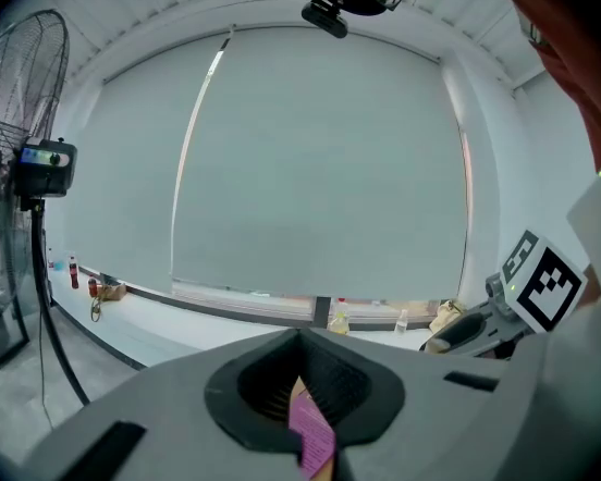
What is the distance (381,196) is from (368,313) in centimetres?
74.6

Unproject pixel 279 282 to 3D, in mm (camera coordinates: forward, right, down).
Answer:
(760, -100, 199)

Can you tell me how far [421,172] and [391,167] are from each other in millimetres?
204

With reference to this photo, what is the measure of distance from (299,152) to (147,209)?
0.929m

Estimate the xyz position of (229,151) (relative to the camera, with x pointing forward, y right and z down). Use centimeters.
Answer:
(74.9, -36.1, -45.9)

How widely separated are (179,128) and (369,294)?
1431 millimetres

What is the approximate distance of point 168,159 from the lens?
0.748 metres

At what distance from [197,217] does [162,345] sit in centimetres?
66.7

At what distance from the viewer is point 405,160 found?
2.530ft

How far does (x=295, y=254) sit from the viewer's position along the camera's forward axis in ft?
2.495

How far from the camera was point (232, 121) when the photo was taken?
747 millimetres

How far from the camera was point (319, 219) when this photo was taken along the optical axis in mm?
761

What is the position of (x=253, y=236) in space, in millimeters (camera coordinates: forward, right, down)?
(756, -223, -19)

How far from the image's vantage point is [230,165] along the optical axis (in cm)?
75.0

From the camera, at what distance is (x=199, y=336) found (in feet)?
2.076

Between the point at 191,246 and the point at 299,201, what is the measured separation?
1.966 ft

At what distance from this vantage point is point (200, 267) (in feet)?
2.478

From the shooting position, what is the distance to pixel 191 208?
2.461ft
